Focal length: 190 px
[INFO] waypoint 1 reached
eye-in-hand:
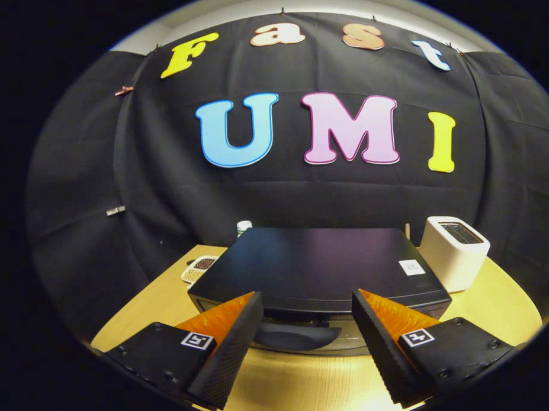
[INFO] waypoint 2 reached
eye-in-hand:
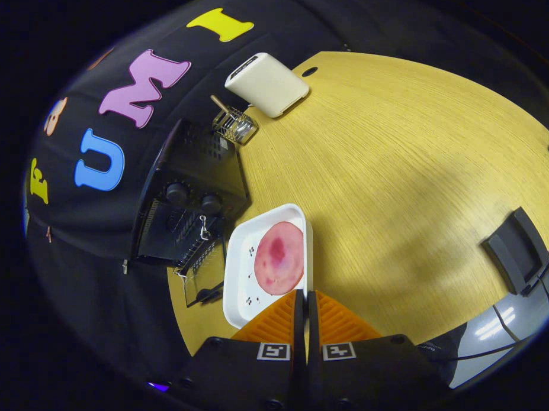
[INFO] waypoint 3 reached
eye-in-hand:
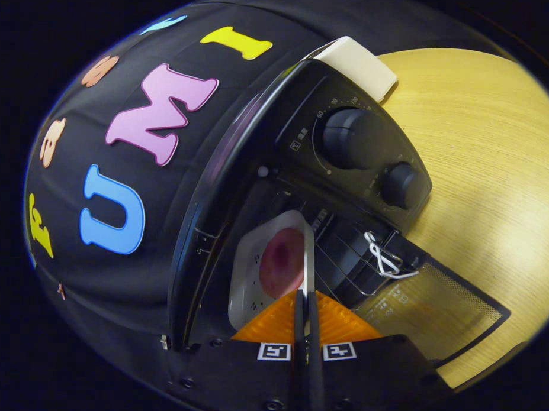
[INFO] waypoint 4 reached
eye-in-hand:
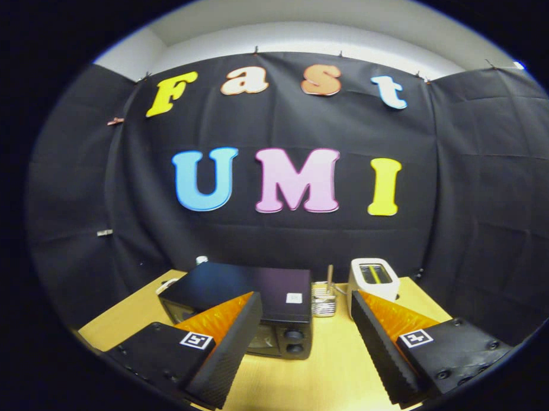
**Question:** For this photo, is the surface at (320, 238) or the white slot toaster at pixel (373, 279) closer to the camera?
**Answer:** the white slot toaster at pixel (373, 279)

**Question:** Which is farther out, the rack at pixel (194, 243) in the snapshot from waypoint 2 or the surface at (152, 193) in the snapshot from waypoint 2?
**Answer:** the rack at pixel (194, 243) in the snapshot from waypoint 2

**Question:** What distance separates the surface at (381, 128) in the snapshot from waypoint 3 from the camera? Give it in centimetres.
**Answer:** approximately 8.8 centimeters

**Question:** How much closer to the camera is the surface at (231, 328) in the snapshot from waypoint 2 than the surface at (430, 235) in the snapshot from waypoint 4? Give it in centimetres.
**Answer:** 48.8 centimeters

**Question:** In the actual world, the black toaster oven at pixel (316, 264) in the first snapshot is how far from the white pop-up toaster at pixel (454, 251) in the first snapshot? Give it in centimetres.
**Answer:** approximately 32.6 centimeters

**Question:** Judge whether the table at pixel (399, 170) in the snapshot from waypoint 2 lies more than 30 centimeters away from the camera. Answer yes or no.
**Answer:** no

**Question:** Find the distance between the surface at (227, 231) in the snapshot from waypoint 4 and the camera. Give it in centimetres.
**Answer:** approximately 90.5 centimeters

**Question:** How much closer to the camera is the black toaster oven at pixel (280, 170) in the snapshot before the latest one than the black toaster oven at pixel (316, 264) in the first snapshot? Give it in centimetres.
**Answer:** 15.0 centimeters

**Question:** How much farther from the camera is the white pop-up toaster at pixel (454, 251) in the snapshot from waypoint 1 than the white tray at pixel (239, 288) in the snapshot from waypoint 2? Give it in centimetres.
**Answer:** 4.1 centimeters

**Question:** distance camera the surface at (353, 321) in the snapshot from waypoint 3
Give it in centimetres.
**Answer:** approximately 8.3 centimeters

